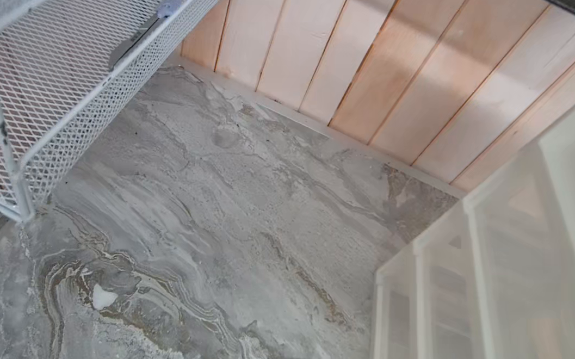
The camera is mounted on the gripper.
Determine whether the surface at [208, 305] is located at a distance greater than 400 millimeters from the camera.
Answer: no
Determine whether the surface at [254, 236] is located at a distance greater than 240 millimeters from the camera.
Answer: yes
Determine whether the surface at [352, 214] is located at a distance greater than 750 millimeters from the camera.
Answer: no
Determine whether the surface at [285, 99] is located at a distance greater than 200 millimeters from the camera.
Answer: yes
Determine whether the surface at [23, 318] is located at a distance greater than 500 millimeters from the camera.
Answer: no
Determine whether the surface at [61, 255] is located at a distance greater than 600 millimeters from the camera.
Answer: no
